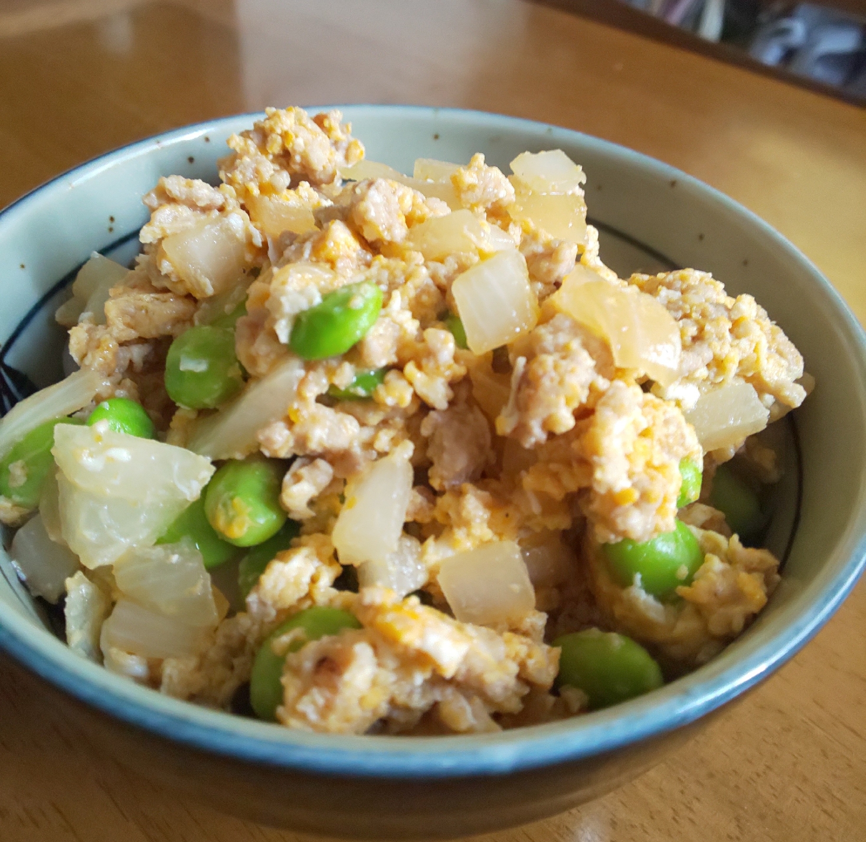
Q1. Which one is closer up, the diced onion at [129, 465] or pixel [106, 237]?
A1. the diced onion at [129, 465]

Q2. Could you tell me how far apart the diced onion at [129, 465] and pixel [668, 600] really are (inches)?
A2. 3 in

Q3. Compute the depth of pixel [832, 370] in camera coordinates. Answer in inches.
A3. 7 in

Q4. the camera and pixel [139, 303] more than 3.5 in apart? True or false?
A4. true

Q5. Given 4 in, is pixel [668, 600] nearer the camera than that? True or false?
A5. false

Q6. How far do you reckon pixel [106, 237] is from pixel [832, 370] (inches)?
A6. 5 in

